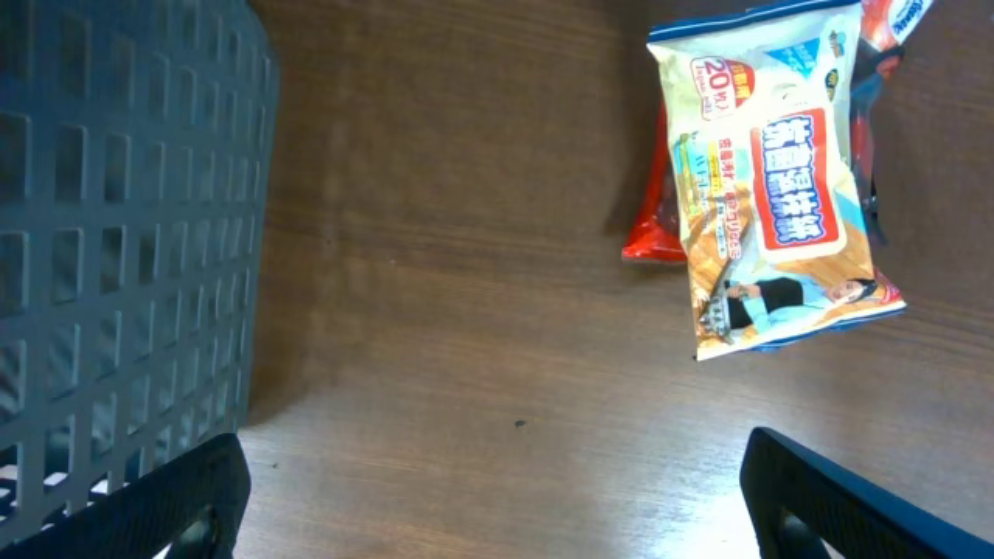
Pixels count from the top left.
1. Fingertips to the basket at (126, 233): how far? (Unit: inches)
The gap is 8.6 in.
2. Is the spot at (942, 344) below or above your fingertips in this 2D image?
The spot at (942, 344) appears above the fingertips in the 2D image.
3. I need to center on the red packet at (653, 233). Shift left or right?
Right, that's it.
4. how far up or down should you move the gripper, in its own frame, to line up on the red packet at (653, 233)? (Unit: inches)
Move 2.2 in down.
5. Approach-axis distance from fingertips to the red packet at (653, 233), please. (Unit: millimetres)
Something like 268 mm.
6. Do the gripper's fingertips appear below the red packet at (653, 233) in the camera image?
Yes.
